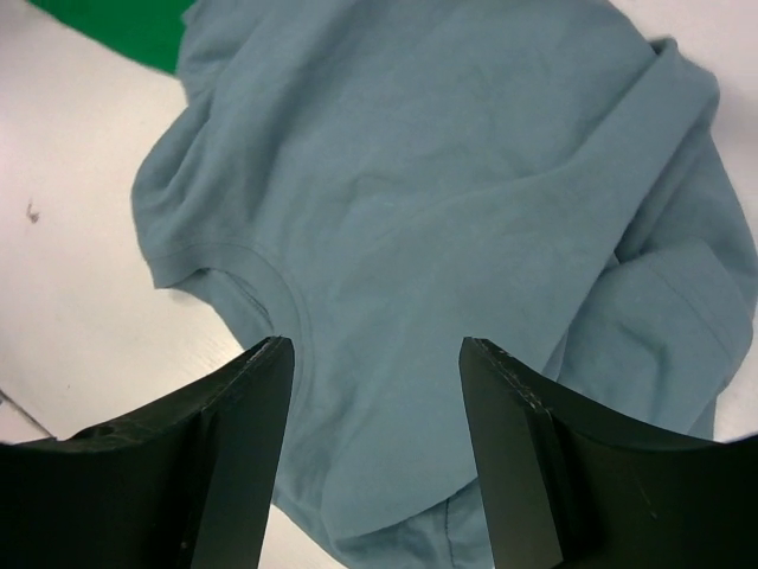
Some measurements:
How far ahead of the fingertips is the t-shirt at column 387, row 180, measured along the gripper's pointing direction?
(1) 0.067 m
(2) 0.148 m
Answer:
2
